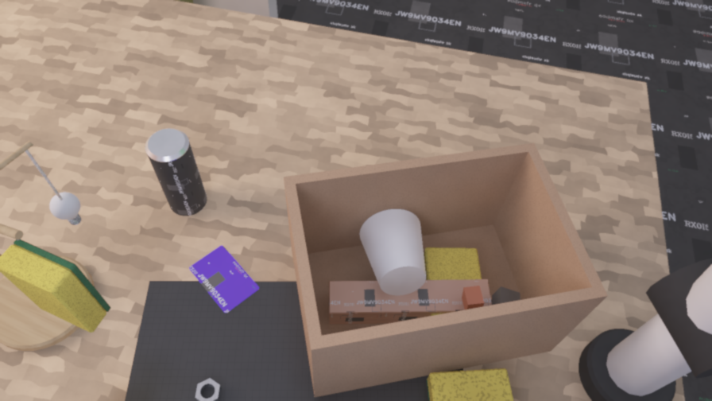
Where along the depth axis is the point at (163, 36), counting from the camera? Report lengths in mm. Digits only.
Answer: 985
closer to camera: the point at (223, 107) or the point at (570, 251)?
Answer: point at (570, 251)
Give me the range from the camera to the block located at (472, 297). Report lengths in mm. Digits only.
Answer: 657
Let me know the depth of the bulb located at (66, 208). Report lengths in mm. Digits only.
Answer: 626
Compare the depth of the box located at (396, 308) and the point at (438, 22). Which is farther?
Answer: point at (438, 22)
Is the gap between the camera and the can located at (176, 171) smaller than 310 mm?
Answer: no
Can you tell how far the point at (630, 377) is from the camera? Report lengths in mm. Digits only.
Answer: 612
How far does the point at (587, 35) lie from the point of view of this shot? Report lengths in mm. Digits only.
Answer: 2163
